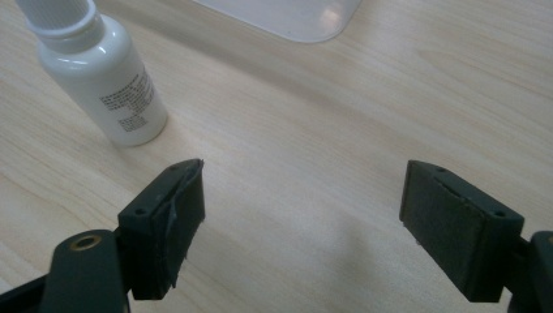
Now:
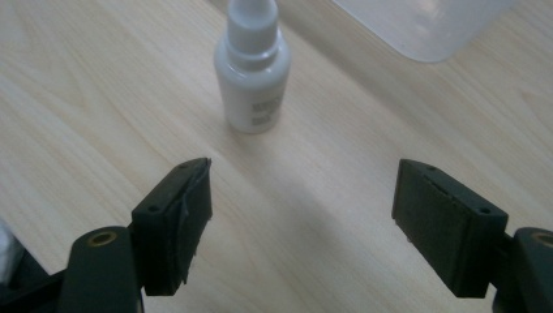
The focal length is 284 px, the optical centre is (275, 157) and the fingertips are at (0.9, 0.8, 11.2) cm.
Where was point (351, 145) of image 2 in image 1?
[251, 134]
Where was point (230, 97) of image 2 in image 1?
[79, 99]
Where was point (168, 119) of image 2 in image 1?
[40, 150]
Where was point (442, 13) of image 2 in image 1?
out of view
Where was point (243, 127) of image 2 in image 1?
[122, 138]
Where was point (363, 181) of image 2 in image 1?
[270, 168]
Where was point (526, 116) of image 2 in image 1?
[427, 70]
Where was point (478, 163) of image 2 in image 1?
[392, 123]
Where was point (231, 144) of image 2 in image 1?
[114, 161]
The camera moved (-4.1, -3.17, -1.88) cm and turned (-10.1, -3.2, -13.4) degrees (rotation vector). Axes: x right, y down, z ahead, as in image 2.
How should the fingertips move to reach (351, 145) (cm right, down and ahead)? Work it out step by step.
Same point in image 1: (251, 134)
Lens distortion: small
Corrected for the turn = (251, 134) rotated by (10.1, 3.2, 13.4) degrees = (278, 80)
Disparity in x = 278 - 351 = -73 px
Pixels from centre = 278 - 275 = 3 px
Depth = (focal length · move right - pixels from centre · move ahead) / disparity = (284 · (-4.1) - 3 · (-1.88)) / (-73) = (-1164.4 - (-5.64)) / (-73) = -1158.76 / (-73) = 15.9 cm
Right of the camera = (x - centre x) · depth / focal length = (351 - 275) · 15.9 / 284 = 4.3 cm
Down from the camera = (y - centre y) · depth / focal length = (145 - 157) · 15.9 / 284 = -0.7 cm
Offset = (right, down, depth) - fingertips = (4.3, -0.7, 15.9) - (0.9, 0.8, 11.2) = (3.4, -1.5, 4.7) cm
Between the fingers? no
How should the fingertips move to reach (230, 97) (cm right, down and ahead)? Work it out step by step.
Same point in image 1: (79, 99)
Lens distortion: small
Corrected for the turn = (79, 99) rotated by (10.1, 3.2, 13.4) degrees = (114, 3)
Disparity in x = 114 - 230 = -116 px
Pixels from centre = 114 - 275 = -161 px
Depth = (focal length · move right - pixels from centre · move ahead) / disparity = (284 · (-4.1) - (-161) · (-1.88)) / (-116) = (-1164.4 - 302.68) / (-116) = -1467.08 / (-116) = 12.6 cm
Right of the camera = (x - centre x) · depth / focal length = (230 - 275) · 12.6 / 284 = -2.0 cm
Down from the camera = (y - centre y) · depth / focal length = (97 - 157) · 12.6 / 284 = -2.7 cm
Offset = (right, down, depth) - fingertips = (-2.0, -2.7, 12.6) - (0.9, 0.8, 11.2) = (-2.9, -3.5, 1.4) cm
Between the fingers? no
